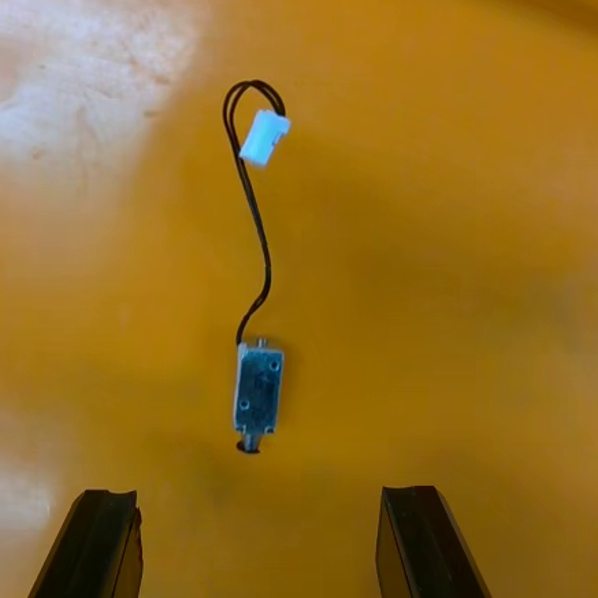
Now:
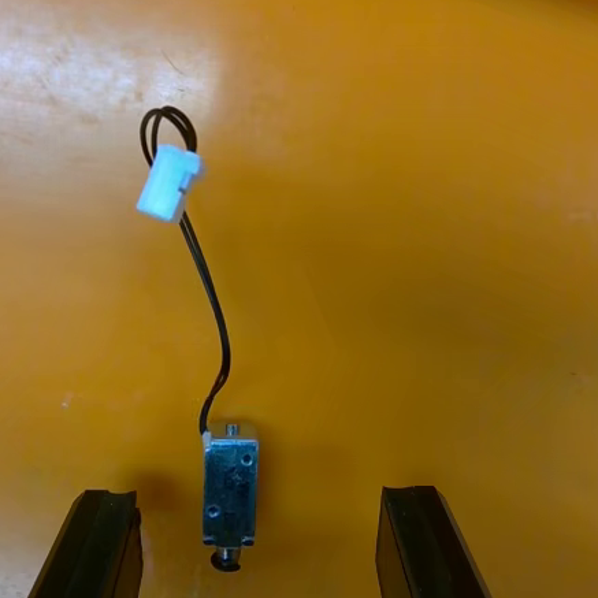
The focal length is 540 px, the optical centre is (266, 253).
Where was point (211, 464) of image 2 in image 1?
[245, 367]
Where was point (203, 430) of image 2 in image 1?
[239, 341]
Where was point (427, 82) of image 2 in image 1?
[440, 74]
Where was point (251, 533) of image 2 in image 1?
[272, 423]
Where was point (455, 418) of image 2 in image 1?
[436, 345]
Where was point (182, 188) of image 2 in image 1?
[274, 143]
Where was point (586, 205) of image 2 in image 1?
[554, 185]
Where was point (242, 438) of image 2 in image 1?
[271, 349]
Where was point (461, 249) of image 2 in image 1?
[454, 212]
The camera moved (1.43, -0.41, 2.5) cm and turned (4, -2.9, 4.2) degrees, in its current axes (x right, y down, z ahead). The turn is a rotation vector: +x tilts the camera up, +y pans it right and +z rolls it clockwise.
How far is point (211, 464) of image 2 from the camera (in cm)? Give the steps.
Match in image 1: (245, 367)
Lens distortion: small
With the camera's turn undone = (245, 367) rotated by (-4, 2.9, -4.2) degrees = (282, 407)
Parallax in x = 282 - 211 = 71 px
Pixels from centre = 282 - 266 = 16 px
Depth = (focal length × move right - pixels from centre × move ahead) / parallax = (540 × 1.43 - 16 × 2.5) / 71 = (772.2 - 40) / 71 = 732.2 / 71 = 10.3 cm
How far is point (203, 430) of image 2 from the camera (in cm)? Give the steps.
Match in image 1: (239, 341)
Lens distortion: small
With the camera's turn undone = (239, 341) rotated by (-4, 2.9, -4.2) degrees = (274, 381)
Parallax in x = 274 - 203 = 71 px
Pixels from centre = 274 - 266 = 8 px
Depth = (focal length × move right - pixels from centre × move ahead) / parallax = (540 × 1.43 - 8 × 2.5) / 71 = (772.2 - 20) / 71 = 752.2 / 71 = 10.6 cm
